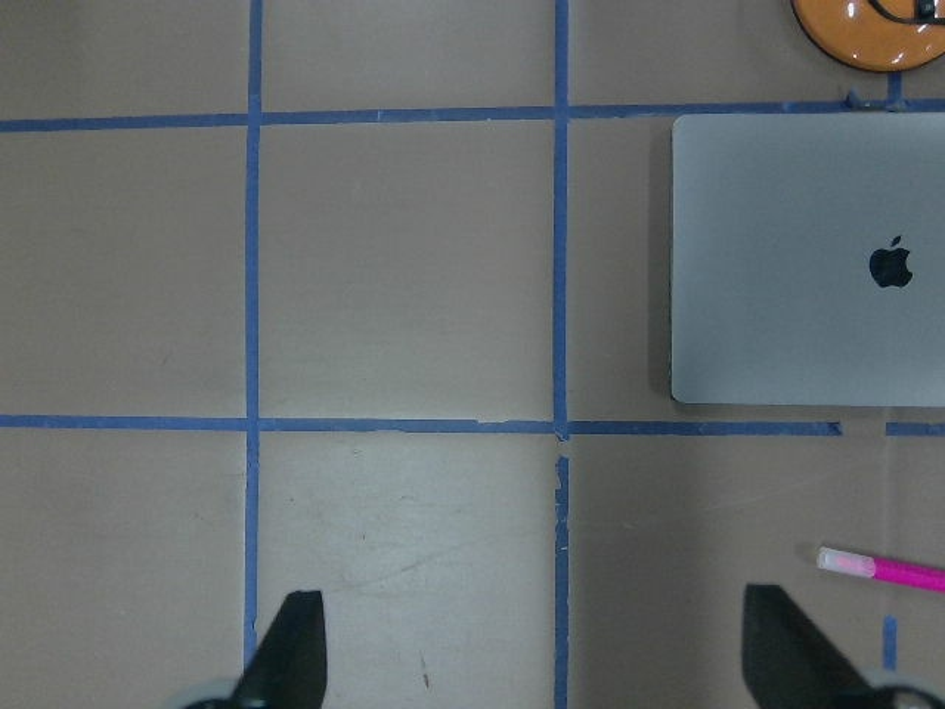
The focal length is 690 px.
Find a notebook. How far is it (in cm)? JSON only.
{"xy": [808, 287], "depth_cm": 48.8}
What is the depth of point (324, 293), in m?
0.516
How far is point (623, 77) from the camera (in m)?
0.490
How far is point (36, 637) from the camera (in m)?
0.548
